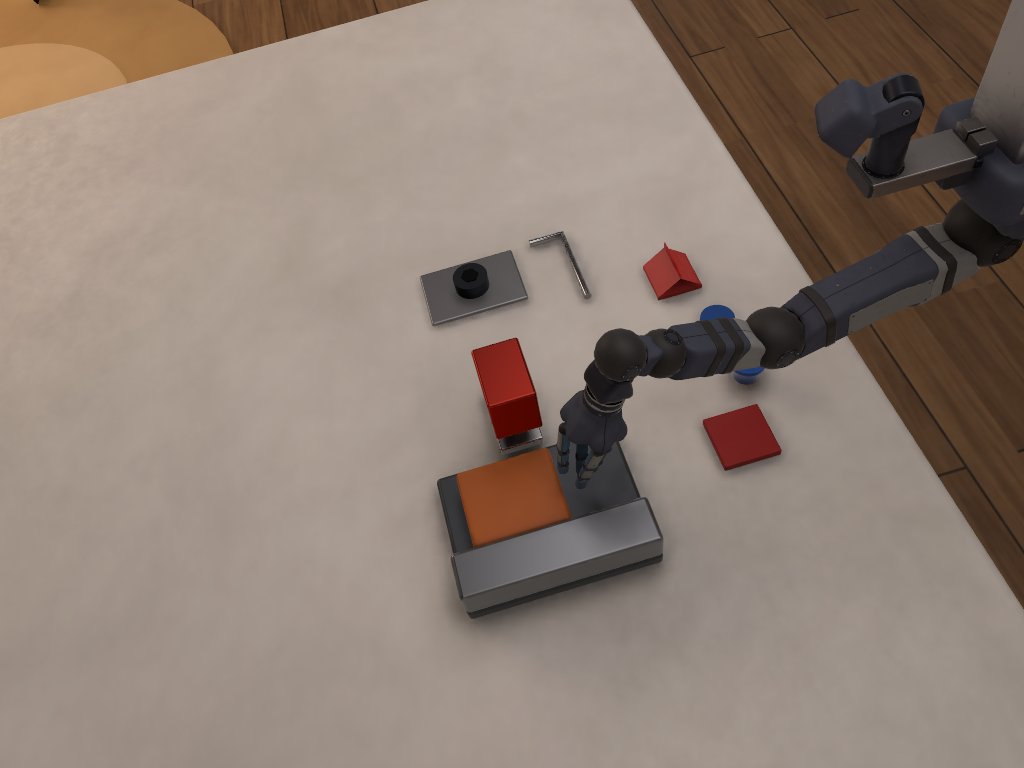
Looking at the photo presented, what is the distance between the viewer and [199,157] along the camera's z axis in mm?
2069

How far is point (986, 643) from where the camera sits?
46.68 inches

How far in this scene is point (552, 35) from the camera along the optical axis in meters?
2.15

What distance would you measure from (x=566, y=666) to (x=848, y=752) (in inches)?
15.77

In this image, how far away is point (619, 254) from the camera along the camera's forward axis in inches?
66.82

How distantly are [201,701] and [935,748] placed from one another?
106.6 cm

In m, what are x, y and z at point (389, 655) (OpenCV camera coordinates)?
(-0.190, 0.422, 1.295)

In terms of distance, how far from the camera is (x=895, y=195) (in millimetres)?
2708

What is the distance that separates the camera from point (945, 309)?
7.983ft

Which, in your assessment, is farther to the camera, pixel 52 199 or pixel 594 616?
pixel 52 199

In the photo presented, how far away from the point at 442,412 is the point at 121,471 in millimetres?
615

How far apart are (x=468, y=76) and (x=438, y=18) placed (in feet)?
0.95

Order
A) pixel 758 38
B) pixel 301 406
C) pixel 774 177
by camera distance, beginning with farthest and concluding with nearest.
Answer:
pixel 758 38
pixel 774 177
pixel 301 406

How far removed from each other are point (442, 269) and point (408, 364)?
23.8 centimetres

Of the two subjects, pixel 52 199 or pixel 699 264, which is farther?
pixel 52 199

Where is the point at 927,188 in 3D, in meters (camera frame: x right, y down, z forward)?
(1.349, -0.635, 2.706)

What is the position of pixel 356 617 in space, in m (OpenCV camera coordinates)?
(-0.249, 0.375, 1.337)

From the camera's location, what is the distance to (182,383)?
5.458ft

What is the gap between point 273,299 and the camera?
1.76 metres

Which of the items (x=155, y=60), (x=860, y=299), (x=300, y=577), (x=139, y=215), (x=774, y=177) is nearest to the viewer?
(x=860, y=299)

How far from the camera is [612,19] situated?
2158 millimetres

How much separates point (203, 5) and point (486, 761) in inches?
154.68

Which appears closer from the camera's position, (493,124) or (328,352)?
(328,352)
